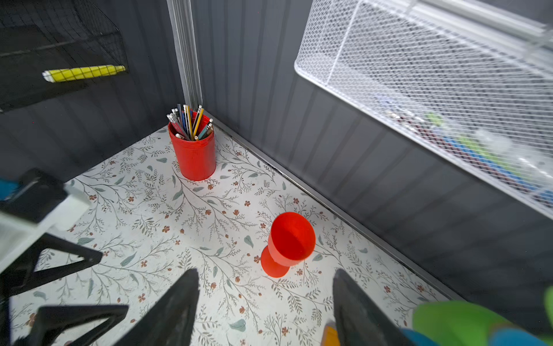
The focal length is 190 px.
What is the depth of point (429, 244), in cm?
48.8
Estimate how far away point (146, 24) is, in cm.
50.4
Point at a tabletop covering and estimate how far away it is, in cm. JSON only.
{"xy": [164, 224], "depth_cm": 48.7}
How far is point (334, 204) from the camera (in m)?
0.62
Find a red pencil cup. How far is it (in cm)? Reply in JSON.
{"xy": [194, 153], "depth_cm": 47.8}
